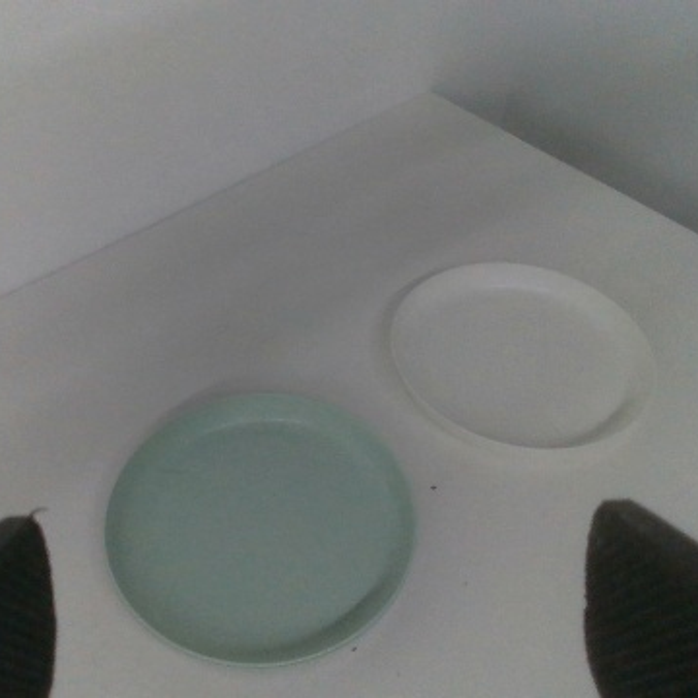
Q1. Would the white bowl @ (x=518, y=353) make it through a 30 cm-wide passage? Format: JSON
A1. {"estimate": true}

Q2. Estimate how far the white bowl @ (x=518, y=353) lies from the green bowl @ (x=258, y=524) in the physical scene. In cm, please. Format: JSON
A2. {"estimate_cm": 23.8}

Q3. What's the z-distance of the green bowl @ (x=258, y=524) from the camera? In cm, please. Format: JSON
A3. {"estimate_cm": 54.4}

